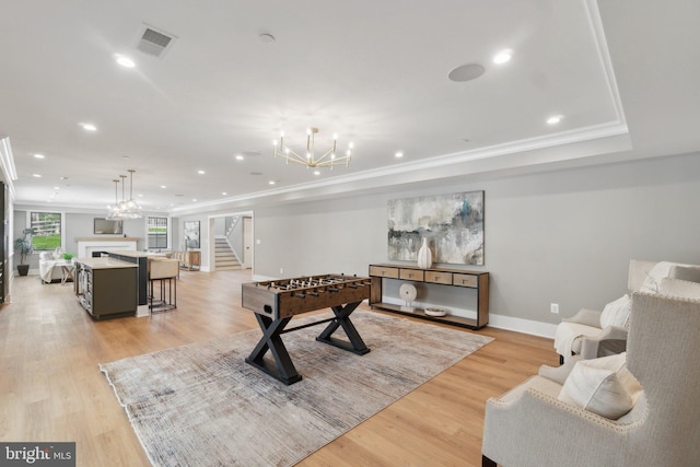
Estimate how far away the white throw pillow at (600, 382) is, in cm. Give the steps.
Endpoints: (560, 391), (642, 391)
True size ≈ 35.0 cm
Size in the image = 642 − 560 = 82 px
Focal length ≈ 310 px
Distance from the camera = focal length × true size / size in the image = 310 × 35.0 / 82 = 132.3 cm
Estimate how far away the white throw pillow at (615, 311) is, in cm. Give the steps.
Endpoints: (624, 294), (624, 328)
True size ≈ 29.0 cm
Size in the image = 328 − 294 = 34 px
Distance from the camera = focal length × true size / size in the image = 310 × 29.0 / 34 = 264.4 cm
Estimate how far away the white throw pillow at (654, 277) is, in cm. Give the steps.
Endpoints: (668, 261), (645, 292)
True size ≈ 33.7 cm
Size in the image = √((668 − 645)² + (292 − 261)²) = 39 px
Distance from the camera = focal length × true size / size in the image = 310 × 33.7 / 39 = 267.9 cm
